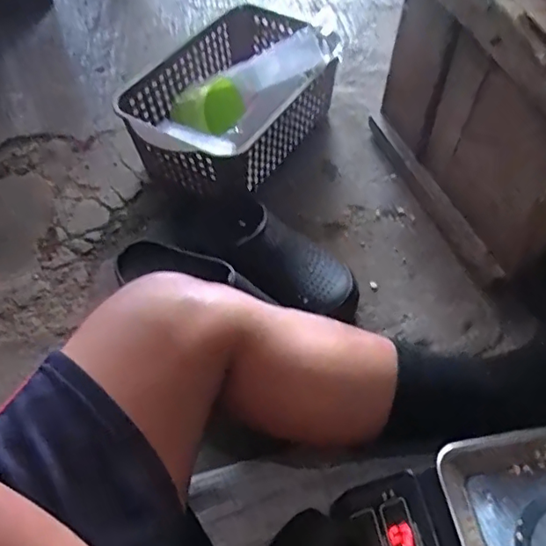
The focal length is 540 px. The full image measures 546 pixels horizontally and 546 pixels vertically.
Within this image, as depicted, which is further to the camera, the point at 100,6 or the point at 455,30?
the point at 100,6

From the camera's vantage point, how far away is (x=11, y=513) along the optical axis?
33.9 centimetres

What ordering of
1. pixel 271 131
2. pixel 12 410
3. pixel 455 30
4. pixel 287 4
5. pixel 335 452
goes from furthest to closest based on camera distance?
pixel 287 4, pixel 271 131, pixel 455 30, pixel 335 452, pixel 12 410

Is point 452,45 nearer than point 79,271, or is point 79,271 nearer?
point 452,45

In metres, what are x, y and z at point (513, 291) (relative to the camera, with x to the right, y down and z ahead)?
(0.293, 0.023, 0.659)

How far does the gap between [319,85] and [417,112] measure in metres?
0.148

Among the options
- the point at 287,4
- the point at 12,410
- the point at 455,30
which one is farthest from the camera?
the point at 287,4

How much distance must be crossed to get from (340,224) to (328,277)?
0.144 meters

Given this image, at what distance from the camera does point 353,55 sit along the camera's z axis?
1021mm

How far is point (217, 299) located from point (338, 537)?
0.797ft

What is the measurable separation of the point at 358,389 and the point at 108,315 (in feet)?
0.805

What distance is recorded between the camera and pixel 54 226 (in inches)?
32.23

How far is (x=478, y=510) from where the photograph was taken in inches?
17.96

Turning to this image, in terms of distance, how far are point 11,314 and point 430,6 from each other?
0.650 m

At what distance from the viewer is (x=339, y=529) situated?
1.602 ft

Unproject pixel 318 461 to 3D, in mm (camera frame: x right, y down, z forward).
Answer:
(47, 192, 552)

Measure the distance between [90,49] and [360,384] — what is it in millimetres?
851

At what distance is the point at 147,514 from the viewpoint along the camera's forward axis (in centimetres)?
43.2

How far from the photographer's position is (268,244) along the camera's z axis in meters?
0.717

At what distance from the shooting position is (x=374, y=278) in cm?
71.9

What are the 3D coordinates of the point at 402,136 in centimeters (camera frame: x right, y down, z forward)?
(19.1, -20.1, 79.8)

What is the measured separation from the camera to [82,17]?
112.0cm

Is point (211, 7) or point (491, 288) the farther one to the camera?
point (211, 7)
